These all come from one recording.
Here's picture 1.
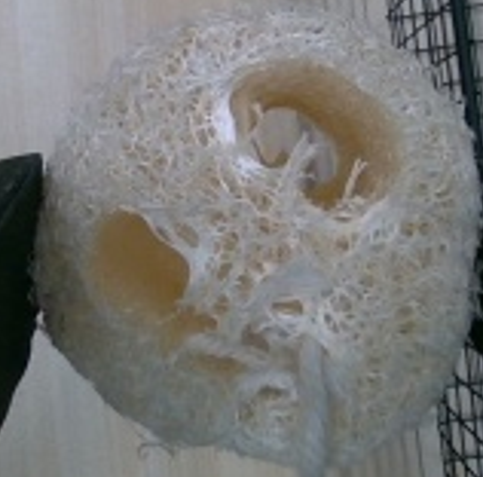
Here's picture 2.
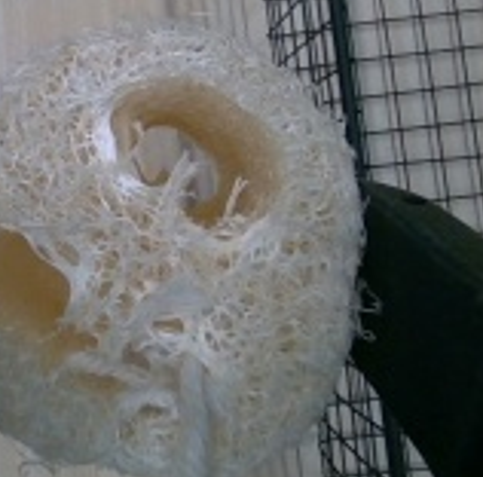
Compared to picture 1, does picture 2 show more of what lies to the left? no
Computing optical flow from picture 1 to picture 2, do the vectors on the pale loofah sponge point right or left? left
